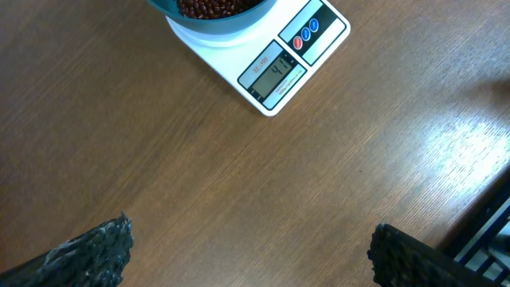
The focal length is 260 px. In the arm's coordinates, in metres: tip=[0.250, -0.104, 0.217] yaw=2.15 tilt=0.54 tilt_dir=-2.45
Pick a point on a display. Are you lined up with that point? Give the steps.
Display: at (280, 68)
Where the gripper would land: (267, 186)
Error right in the image ≈ 0.016 m
Error up in the image ≈ 0.143 m
Image right, in the arm's axes = (cos(yaw), sin(yaw)) = (cos(2.15), sin(2.15)) = (-0.547, 0.837)
Image up, in the arm's axes = (-sin(yaw), cos(yaw)) = (-0.837, -0.547)
Move = error right × image right + error up × image up = 0.016 × (-0.547, 0.837) + 0.143 × (-0.837, -0.547) = (-0.128, -0.065) m
Target = tip + move = (0.250, -0.104) + (-0.128, -0.065) = (0.122, -0.169) m
Length of the move = √((-0.128)² + (-0.065)²) = 0.144 m
Lined up (within 0.02 m)? 0.144 ≥ 0.02, so no
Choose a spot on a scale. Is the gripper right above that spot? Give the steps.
Scale: at (268, 57)
Where the gripper would land: (267, 186)
Error right in the image ≈ 0.000 m
Error up in the image ≈ 0.155 m
Image right, in the arm's axes = (cos(yaw), sin(yaw)) = (cos(2.15), sin(2.15)) = (-0.547, 0.837)
Image up, in the arm's axes = (-sin(yaw), cos(yaw)) = (-0.837, -0.547)
Move = error right × image right + error up × image up = 0.000 × (-0.547, 0.837) + 0.155 × (-0.837, -0.547) = (-0.130, -0.085) m
Target = tip + move = (0.250, -0.104) + (-0.130, -0.085) = (0.120, -0.189) m
Length of the move = √((-0.130)² + (-0.085)²) = 0.155 m
Lined up (within 0.02 m)? 0.155 ≥ 0.02, so no
